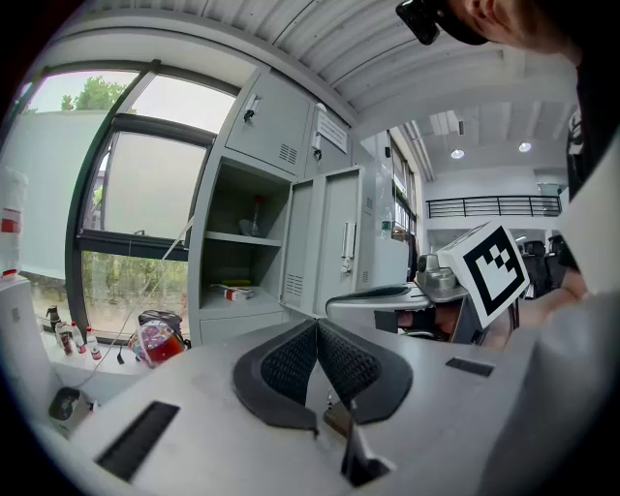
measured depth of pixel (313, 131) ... 536 mm.
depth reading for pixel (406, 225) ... 4318 mm.
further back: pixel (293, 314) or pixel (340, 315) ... Pixel (293, 314).
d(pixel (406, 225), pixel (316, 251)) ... 5053 mm.
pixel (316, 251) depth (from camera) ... 396 mm.
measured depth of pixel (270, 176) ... 445 mm.
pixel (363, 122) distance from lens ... 1377 mm.
